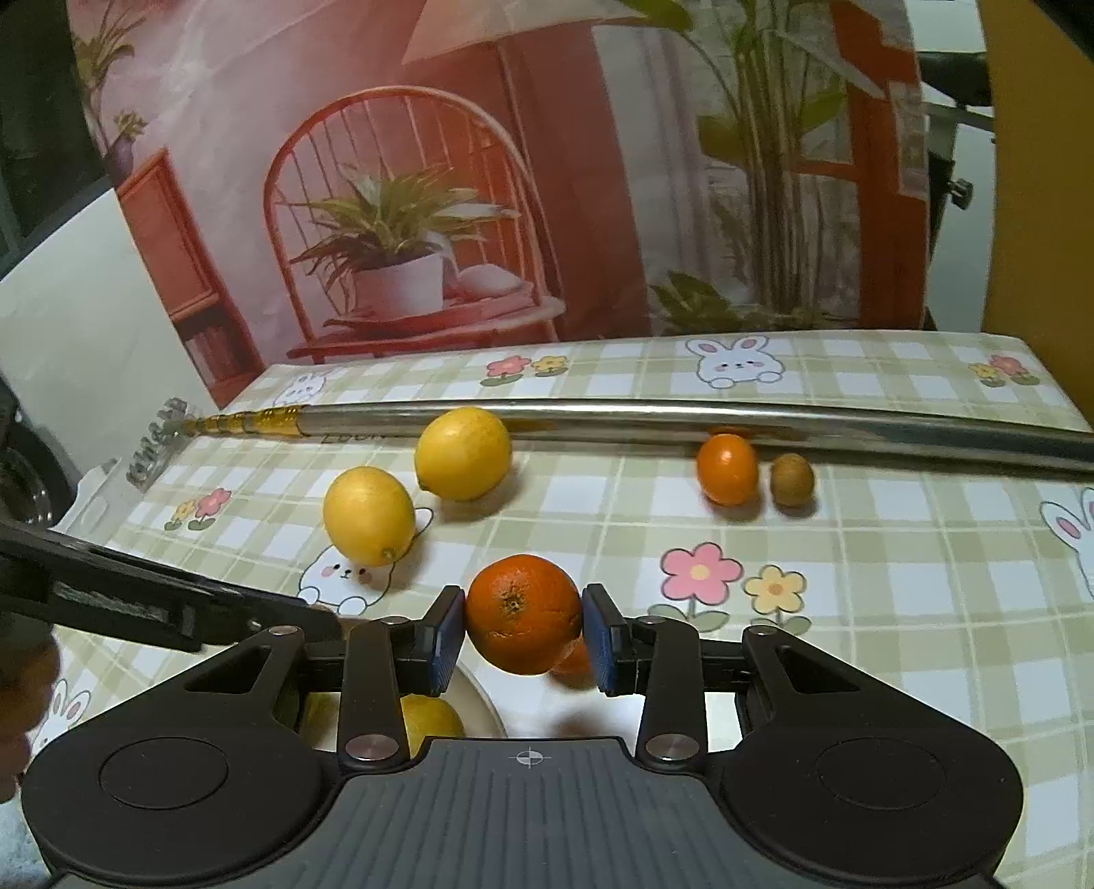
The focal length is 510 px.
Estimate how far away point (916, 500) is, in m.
0.230
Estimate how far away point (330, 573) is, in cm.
30.8
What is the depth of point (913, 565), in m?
0.203
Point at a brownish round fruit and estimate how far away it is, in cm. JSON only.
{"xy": [792, 473], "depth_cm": 24.5}
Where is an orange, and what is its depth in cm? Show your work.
Location: (522, 613)
Edge pixels: (523, 554), (523, 674)
Apparent size = 674 − 554 = 120 px
Actual size ≈ 3.3 cm
Distance = focal length × actual size ÷ apparent size = 510 × 3.3 ÷ 120 = 14.0 cm
